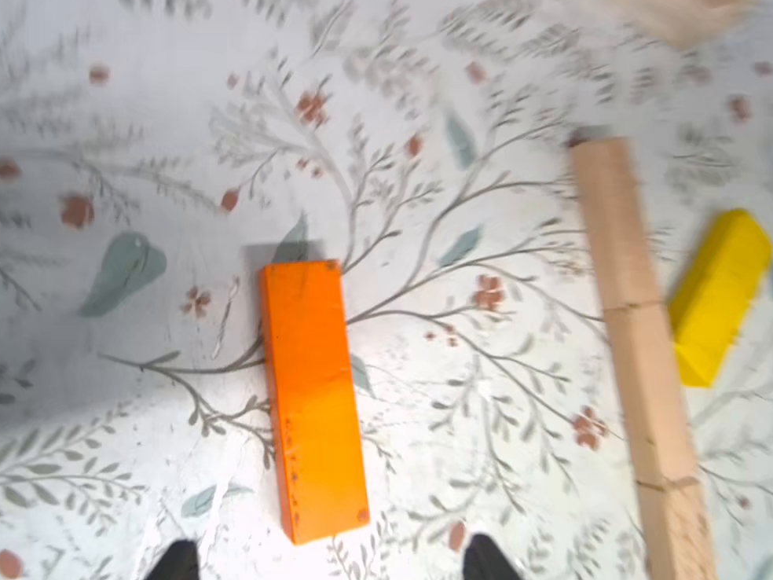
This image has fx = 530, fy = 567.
> Splitting the picture with one vertical line so the orange block located at x=320, y=453 and the yellow block located at x=707, y=310 land on different sides, which side gets the orange block located at x=320, y=453: left or right?
Options: right | left
left
> If the orange block located at x=320, y=453 should be pushed toward the yellow block located at x=707, y=310, do the fingers go on its right or left side in the camera image?
Options: left | right
left
> In a 1x2 grid whose cells are indexed by decreasing x, which cell contains the tan block located at x=675, y=526, column 1 or column 0?
Options: column 0 | column 1
column 0
